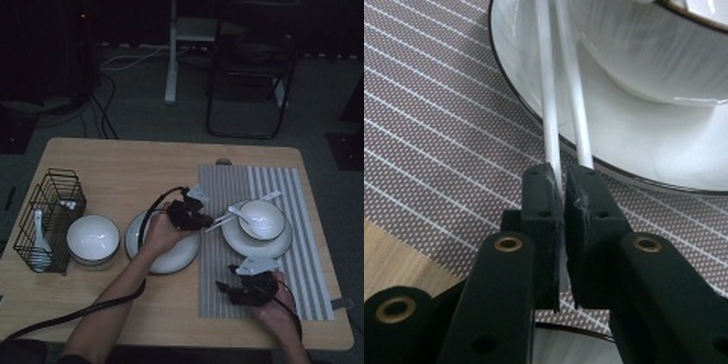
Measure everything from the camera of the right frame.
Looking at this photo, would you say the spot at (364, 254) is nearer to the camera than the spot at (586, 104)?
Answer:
yep
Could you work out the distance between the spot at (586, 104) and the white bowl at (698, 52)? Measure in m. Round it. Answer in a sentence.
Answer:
They're about 0.06 metres apart.
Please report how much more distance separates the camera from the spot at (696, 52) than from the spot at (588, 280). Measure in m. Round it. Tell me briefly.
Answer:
Looks like 0.03 metres.
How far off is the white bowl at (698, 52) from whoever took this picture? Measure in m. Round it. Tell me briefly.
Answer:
0.11 metres from the camera.
